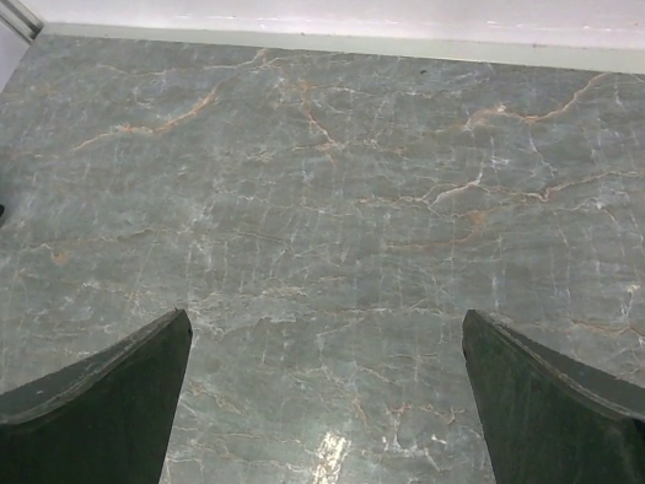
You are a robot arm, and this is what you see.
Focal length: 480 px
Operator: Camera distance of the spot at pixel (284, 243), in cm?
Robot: I'd say 38.4 centimetres.
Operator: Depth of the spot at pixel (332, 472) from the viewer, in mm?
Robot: I'd estimate 302 millimetres.
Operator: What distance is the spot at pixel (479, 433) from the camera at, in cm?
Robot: Roughly 28.2 centimetres from the viewpoint.
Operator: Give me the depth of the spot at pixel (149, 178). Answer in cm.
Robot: Depth: 46.8 centimetres.
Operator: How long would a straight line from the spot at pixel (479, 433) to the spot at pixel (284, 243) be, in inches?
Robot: That's roughly 7.8 inches.
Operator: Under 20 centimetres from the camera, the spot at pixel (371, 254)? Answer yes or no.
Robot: No
